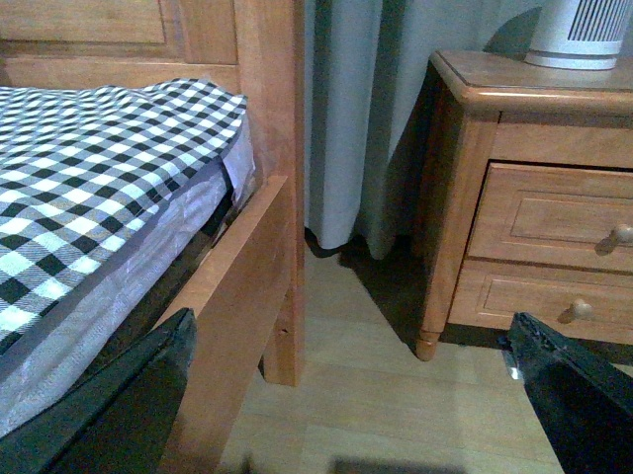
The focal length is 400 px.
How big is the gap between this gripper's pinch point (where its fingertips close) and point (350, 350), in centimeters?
67.6

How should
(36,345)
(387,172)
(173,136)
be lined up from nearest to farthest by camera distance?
1. (36,345)
2. (173,136)
3. (387,172)

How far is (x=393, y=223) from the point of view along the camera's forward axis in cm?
93.5

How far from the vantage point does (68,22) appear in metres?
0.438

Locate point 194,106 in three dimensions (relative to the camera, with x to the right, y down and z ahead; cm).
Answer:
(-11.3, -12.6, 36.3)

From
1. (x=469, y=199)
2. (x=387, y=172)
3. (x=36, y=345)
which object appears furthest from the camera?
(x=387, y=172)

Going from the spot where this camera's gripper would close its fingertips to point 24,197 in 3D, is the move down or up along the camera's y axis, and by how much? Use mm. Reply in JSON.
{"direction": "up", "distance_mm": 45}

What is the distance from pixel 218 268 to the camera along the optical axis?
0.957 feet

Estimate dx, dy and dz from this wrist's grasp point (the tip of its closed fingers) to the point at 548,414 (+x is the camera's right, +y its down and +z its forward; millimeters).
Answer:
(43, 17, -14)

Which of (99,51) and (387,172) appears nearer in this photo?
(99,51)

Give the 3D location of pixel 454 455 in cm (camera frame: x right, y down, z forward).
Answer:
(20.6, 31.8, 58.3)

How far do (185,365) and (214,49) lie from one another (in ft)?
1.312

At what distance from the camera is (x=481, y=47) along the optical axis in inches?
29.78

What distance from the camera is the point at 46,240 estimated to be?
7.14 inches

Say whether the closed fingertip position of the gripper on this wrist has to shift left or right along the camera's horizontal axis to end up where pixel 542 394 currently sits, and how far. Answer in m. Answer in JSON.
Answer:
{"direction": "right", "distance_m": 0.042}

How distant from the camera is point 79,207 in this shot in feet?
0.683

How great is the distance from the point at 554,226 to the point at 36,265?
0.568 m

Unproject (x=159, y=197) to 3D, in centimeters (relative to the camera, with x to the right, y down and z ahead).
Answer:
(-10.0, -2.9, 25.1)

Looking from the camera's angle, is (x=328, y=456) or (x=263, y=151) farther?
(x=328, y=456)

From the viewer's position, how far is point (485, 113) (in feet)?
1.531

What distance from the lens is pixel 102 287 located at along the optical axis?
0.212 metres

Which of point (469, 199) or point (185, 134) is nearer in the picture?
point (185, 134)

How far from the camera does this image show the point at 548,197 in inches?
19.98

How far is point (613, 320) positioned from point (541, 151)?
0.311 m

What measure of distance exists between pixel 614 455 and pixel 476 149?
470 millimetres

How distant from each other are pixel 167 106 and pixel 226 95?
71 millimetres

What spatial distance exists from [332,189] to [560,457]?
0.834m
